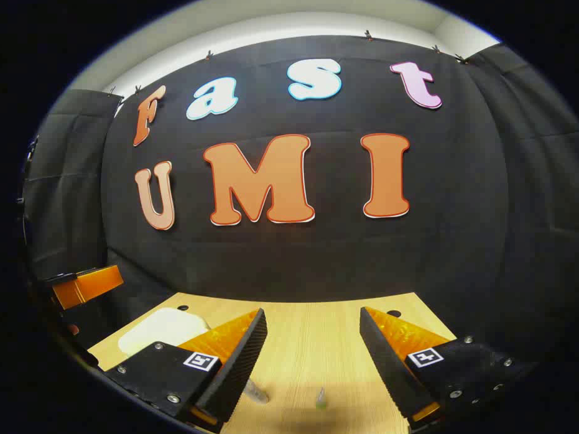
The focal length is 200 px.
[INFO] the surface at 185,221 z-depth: 0.705 m.
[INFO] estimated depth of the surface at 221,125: 0.602 m.
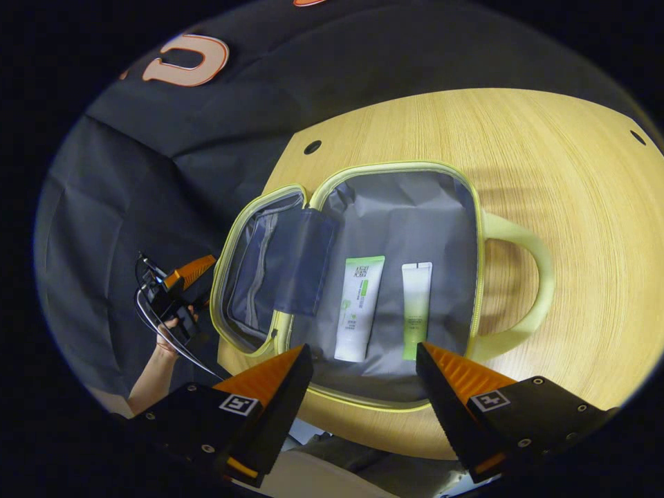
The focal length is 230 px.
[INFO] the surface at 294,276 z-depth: 0.270 m.
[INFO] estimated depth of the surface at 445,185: 0.227 m.
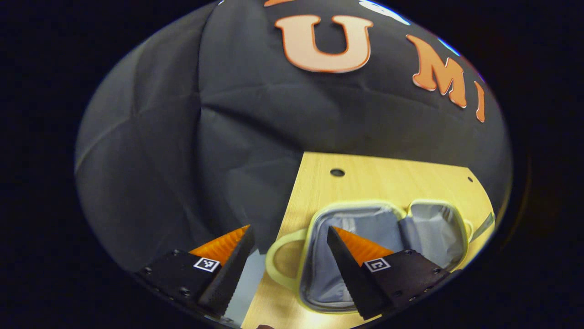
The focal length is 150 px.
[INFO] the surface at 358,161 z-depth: 0.614 m.
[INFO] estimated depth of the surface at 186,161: 0.455 m.
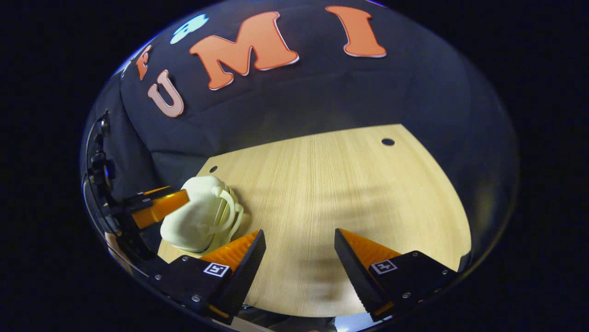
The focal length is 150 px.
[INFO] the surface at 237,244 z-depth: 0.113 m.
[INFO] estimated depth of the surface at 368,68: 0.353 m.
